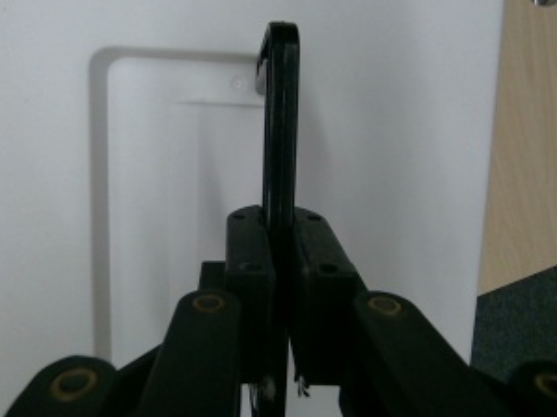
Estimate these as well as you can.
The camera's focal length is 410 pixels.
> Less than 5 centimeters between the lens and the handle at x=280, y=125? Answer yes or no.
no
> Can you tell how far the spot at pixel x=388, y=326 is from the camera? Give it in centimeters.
6.9 centimeters
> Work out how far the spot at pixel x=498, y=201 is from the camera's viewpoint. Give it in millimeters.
385 millimeters
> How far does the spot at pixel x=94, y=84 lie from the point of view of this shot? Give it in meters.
0.124 meters
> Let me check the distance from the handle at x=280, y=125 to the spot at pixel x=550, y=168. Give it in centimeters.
39.6 centimeters
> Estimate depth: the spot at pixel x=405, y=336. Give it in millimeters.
66 millimeters
